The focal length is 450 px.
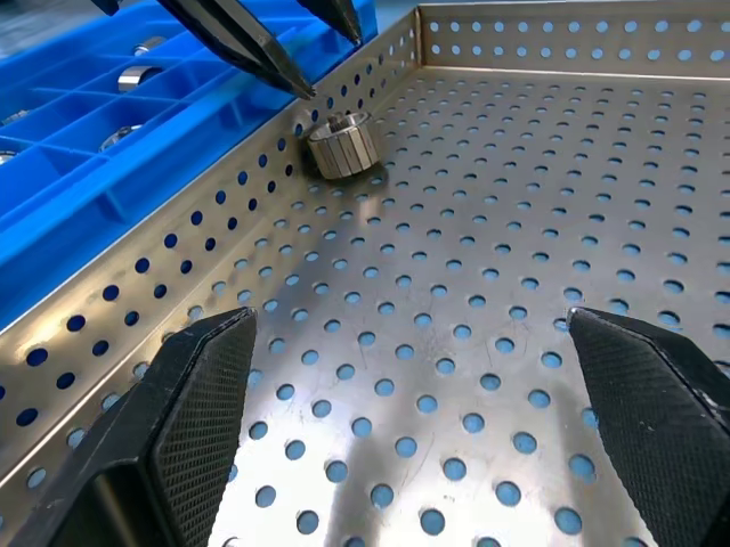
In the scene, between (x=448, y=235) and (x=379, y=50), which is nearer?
(x=448, y=235)

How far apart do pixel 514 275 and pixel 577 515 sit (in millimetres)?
85

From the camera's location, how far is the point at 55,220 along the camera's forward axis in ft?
0.48

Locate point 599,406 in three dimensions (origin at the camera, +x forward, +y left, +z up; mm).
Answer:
(90, -49, -26)

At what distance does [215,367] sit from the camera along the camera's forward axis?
0.08m

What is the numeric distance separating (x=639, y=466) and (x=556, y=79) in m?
0.27

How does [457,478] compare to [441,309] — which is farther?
[441,309]

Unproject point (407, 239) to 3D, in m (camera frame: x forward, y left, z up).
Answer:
(0.195, -0.023, 0.015)

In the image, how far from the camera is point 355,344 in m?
0.16

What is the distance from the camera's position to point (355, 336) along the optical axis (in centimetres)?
16.3

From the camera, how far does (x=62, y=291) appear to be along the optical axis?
14.7 cm

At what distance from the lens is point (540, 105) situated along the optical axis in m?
0.26

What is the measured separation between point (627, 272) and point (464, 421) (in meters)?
0.09

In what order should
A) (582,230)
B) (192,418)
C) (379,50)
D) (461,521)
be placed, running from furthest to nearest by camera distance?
(379,50) > (582,230) > (461,521) > (192,418)

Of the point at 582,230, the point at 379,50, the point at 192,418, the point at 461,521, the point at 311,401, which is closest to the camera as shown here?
the point at 192,418

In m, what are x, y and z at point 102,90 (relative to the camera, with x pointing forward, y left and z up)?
(0.308, 0.175, 0.128)

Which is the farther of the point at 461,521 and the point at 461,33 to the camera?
the point at 461,33

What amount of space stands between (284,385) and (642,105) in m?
0.24

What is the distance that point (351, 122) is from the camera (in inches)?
9.15

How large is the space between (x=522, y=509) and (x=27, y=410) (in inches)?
6.16

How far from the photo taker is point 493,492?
119 mm

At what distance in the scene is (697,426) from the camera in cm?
6.2

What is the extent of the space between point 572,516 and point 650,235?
0.12 meters
